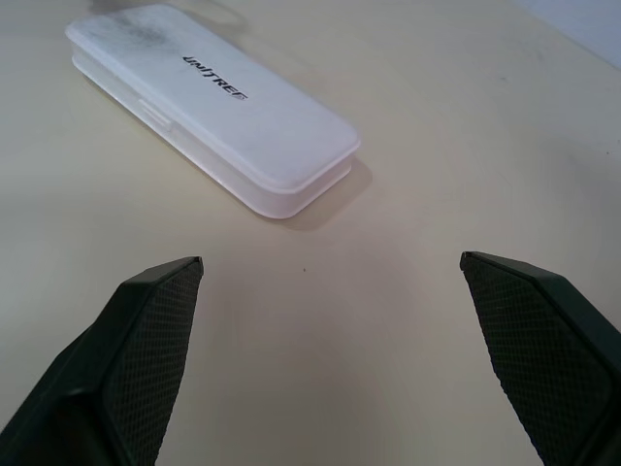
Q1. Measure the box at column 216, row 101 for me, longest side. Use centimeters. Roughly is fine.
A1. It comes to about 18 centimeters.

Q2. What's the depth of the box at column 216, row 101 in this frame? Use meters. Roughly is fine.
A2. I'd say 0.21 meters.

